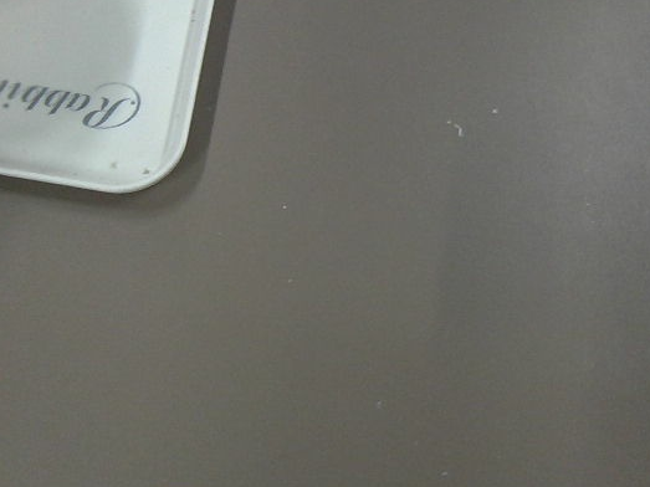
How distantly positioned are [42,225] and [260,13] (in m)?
0.166

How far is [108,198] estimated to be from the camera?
11.76 inches

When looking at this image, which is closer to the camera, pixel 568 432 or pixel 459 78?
pixel 568 432

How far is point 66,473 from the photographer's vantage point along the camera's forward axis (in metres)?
0.273

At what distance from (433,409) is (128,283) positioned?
0.549 feet

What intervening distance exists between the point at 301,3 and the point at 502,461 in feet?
0.903

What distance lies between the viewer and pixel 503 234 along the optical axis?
32.2cm

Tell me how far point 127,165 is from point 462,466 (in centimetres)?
23.0

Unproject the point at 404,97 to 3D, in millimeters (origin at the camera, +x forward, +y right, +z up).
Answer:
(330, 46, 84)

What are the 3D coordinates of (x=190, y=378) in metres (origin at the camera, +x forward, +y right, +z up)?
(0.288, -0.066, -0.066)

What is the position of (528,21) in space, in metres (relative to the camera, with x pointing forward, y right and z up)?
(0.350, 0.125, 0.137)

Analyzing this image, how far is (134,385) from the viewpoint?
11.17 inches

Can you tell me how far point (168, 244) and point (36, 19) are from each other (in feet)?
0.468

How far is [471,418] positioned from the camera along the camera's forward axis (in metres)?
0.301

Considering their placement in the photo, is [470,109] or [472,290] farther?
[470,109]

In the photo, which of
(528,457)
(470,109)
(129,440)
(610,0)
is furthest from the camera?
(610,0)

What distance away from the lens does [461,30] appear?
34.3cm

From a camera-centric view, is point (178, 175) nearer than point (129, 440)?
No

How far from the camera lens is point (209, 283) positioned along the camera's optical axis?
0.297 meters

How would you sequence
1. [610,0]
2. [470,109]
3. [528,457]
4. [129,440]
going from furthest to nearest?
[610,0], [470,109], [528,457], [129,440]

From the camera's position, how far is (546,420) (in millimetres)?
306

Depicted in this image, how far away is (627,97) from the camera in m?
0.349

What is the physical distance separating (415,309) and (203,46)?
18.4 cm
